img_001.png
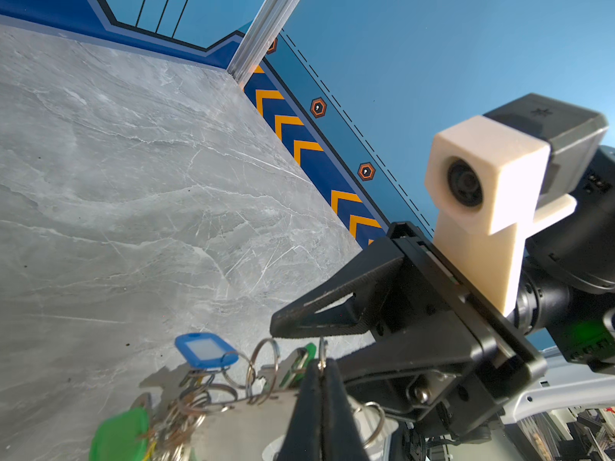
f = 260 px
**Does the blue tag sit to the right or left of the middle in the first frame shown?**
left

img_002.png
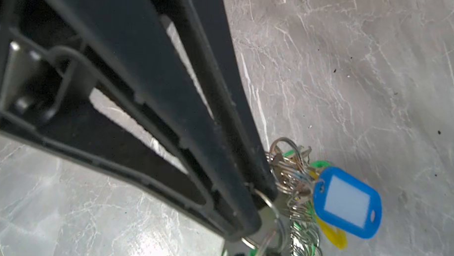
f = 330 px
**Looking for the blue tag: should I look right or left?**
right

